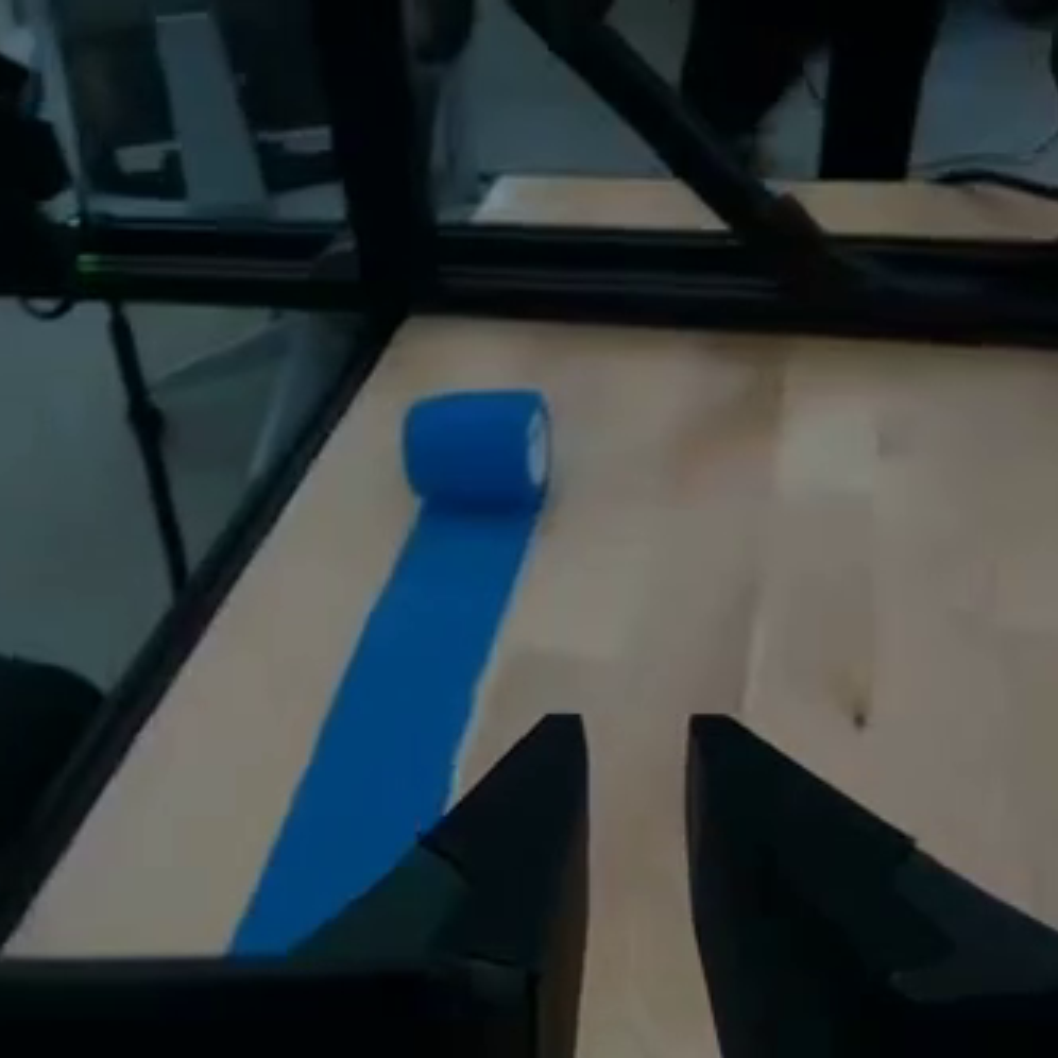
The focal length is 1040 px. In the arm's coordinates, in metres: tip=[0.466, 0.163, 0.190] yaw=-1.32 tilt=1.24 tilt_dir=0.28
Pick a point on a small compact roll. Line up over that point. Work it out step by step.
Small compact roll: at (476, 450)
Spot straight below the gripper: below the image
Gap right in the image ≈ -0.047 m
Gap up in the image ≈ 0.280 m
Image right, in the arm's axes = (cos(yaw), sin(yaw)) = (cos(-1.32), sin(-1.32)) = (0.248, -0.969)
Image up, in the arm's axes = (-sin(yaw), cos(yaw)) = (0.969, 0.248)
Move = gap right × image right + gap up × image up = -0.047 × (0.248, -0.969) + 0.280 × (0.969, 0.248) = (0.260, 0.115) m
New position = tip + move = (0.466, 0.163) + (0.260, 0.115) = (0.726, 0.278) m
Length of the move = √(0.260² + 0.115²) = 0.284 m
Already lined up (within 0.02 m)? 0.284 ≥ 0.02, so no
